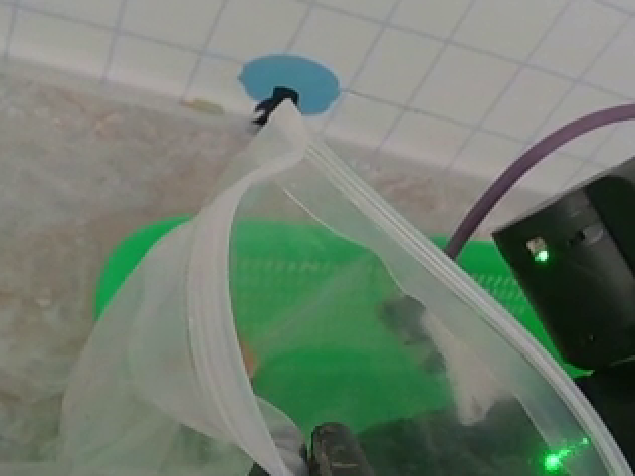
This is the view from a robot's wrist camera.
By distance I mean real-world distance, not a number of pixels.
The Euclidean distance from pixel [531, 139] to pixel [171, 211] measures 384 millimetres.
The Euclidean distance from pixel [302, 49] to pixel [330, 139] measures 105 millimetres.
The Euclidean distance from pixel [105, 276] to pixel [555, 165] measures 552 millimetres.
Pixel [105, 276] appears at a camera distance of 378 millimetres.
The distance between the lens and pixel [330, 139] is 737 millimetres.
In camera coordinates, pixel [531, 139] has a depth of 771 millimetres.
